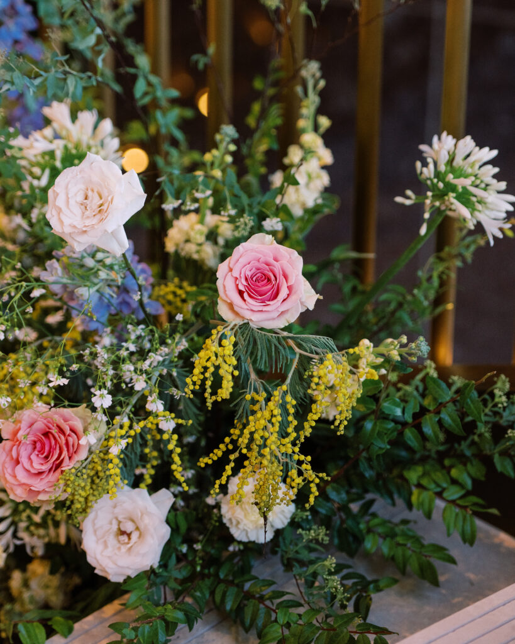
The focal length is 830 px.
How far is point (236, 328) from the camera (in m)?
0.681
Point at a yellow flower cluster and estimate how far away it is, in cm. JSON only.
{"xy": [268, 453], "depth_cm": 64.1}
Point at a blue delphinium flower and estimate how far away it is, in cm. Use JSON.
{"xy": [99, 286], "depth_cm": 75.2}
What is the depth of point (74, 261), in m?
0.773
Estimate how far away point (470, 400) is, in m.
0.735
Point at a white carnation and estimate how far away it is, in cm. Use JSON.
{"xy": [250, 514], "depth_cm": 74.8}
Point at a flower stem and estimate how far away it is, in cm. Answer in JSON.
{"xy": [390, 273], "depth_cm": 83.4}
